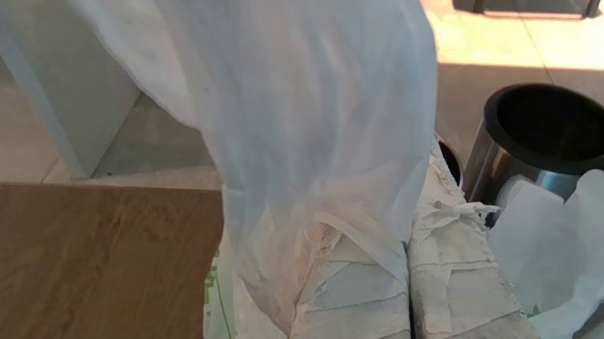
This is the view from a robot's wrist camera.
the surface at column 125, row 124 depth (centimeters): 119
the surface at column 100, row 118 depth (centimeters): 109
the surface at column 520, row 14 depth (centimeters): 154
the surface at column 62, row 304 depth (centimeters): 85
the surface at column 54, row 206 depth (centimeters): 101
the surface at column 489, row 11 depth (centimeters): 156
